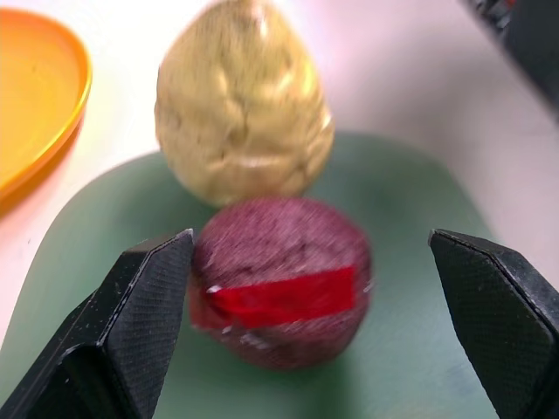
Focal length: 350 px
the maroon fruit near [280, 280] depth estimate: 9 centimeters.
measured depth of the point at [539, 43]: 22 centimeters.
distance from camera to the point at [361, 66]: 22 centimeters.
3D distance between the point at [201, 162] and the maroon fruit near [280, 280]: 5 centimeters.
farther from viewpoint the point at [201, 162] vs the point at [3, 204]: The point at [3, 204].
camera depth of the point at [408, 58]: 23 centimeters.
